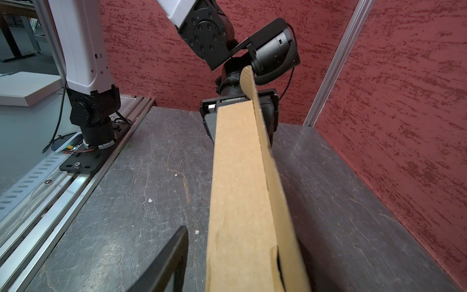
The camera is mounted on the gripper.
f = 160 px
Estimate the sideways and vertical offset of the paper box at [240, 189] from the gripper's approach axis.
You'd move 7 millimeters to the right and 20 millimeters up.
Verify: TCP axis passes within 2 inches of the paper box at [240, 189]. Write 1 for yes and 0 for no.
1
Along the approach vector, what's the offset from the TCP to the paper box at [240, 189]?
13 millimeters or so.
